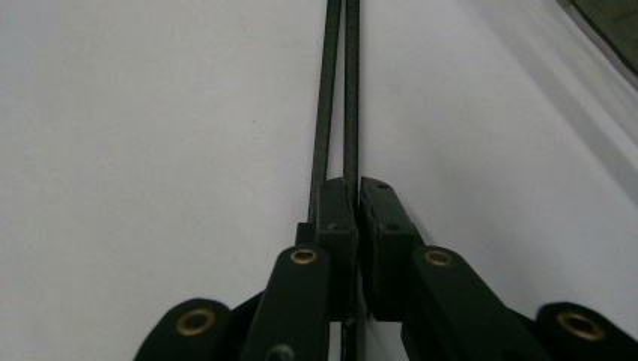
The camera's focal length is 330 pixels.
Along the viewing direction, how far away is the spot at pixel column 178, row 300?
About 10.7 cm
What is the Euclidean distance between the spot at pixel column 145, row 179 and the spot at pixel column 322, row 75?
About 7.8 cm
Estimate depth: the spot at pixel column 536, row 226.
About 10.8 cm
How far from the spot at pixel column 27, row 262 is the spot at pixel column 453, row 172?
About 15.2 cm
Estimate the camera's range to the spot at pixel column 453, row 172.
About 11.5 cm
